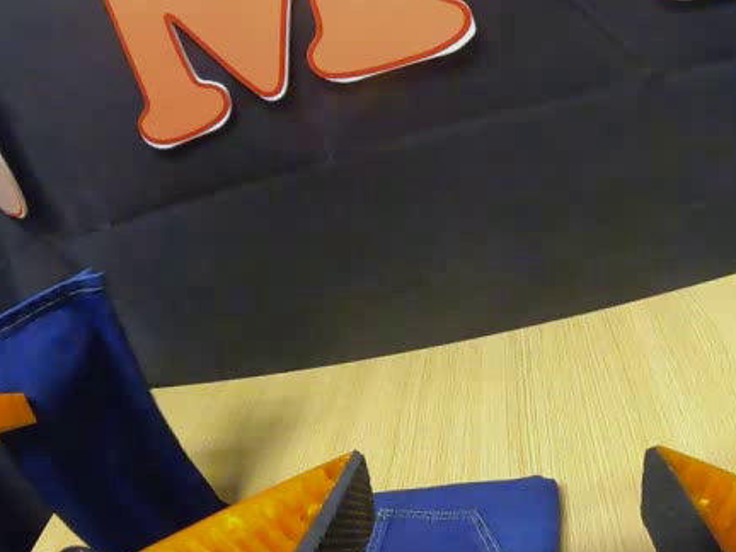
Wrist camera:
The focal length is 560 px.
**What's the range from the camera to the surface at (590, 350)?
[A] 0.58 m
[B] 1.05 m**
[A] 0.58 m

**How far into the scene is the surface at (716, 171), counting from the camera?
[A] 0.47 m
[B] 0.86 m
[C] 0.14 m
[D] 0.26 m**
[A] 0.47 m

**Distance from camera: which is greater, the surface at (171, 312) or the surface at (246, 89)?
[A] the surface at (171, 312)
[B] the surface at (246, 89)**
[A] the surface at (171, 312)

